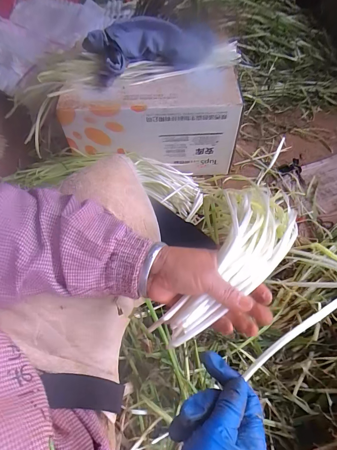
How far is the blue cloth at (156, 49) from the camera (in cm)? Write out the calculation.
Endpoints: (91, 53), (204, 30)
Physical span ≈ 28.3 cm
Span in the image = √((204 - 91)² + (53 - 30)²) = 115 px
Focal length ≈ 280 px
Distance from the camera = focal length × physical span / span in the image = 280 × 28.3 / 115 = 68.9 cm
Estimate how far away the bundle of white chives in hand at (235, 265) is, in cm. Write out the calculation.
Endpoints: (264, 188), (175, 347)
Physical span ≈ 20.0 cm
Span in the image = √((264 - 175)² + (347 - 188)²) = 182 px
Distance from the camera = focal length × physical span / span in the image = 280 × 20.0 / 182 = 30.8 cm
